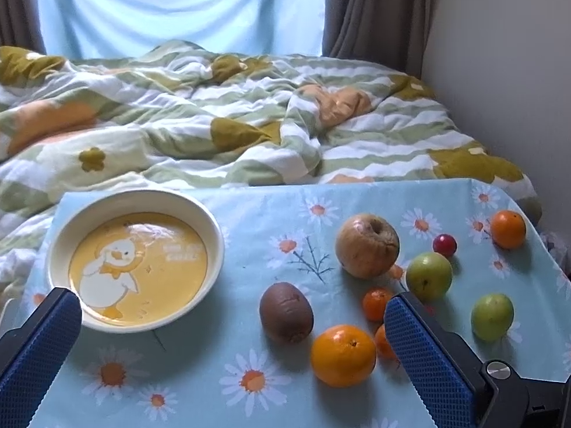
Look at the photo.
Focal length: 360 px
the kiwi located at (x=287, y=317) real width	50 millimetres
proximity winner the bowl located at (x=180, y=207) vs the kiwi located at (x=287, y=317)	the kiwi
